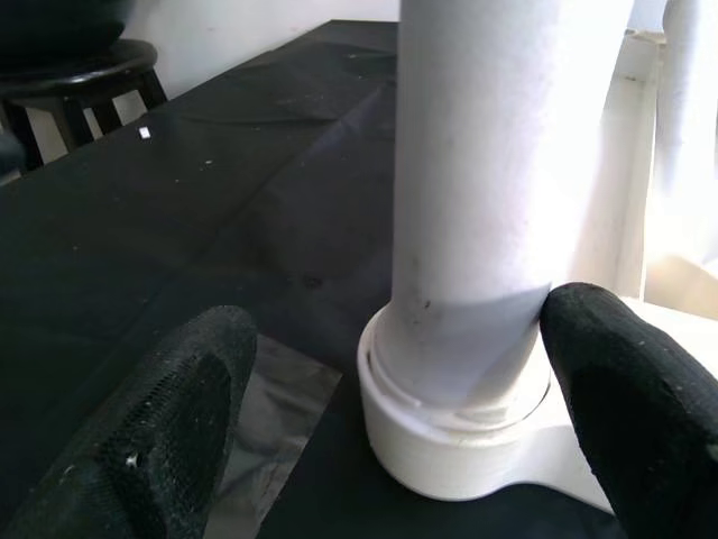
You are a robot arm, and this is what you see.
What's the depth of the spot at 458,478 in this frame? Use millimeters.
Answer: 123 mm.
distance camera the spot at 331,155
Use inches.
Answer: 13.8 in.
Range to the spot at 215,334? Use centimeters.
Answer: 8.2 cm.
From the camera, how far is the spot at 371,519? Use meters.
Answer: 0.140 m.
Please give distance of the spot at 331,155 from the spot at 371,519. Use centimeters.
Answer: 26.8 cm.
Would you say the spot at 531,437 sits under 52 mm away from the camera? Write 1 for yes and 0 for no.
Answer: 0
